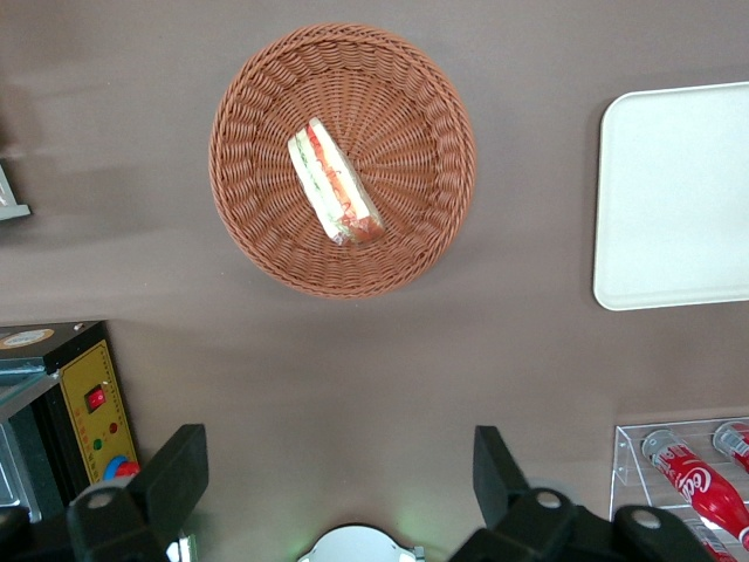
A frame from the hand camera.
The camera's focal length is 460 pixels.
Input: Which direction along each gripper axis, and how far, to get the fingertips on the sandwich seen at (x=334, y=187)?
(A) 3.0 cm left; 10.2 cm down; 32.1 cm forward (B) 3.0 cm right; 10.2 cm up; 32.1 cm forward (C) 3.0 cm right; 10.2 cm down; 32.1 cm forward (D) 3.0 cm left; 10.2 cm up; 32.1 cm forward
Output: D
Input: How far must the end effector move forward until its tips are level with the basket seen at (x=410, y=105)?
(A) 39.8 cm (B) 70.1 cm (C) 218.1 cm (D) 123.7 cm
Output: A
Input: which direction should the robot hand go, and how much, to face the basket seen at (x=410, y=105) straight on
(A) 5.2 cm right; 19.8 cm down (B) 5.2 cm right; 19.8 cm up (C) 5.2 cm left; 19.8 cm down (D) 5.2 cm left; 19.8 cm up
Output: B
